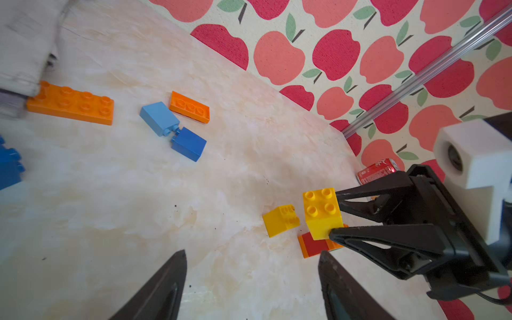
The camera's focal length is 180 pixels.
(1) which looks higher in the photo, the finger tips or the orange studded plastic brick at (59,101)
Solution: the orange studded plastic brick at (59,101)
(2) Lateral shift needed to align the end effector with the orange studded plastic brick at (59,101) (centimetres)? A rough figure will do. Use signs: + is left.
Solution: +19
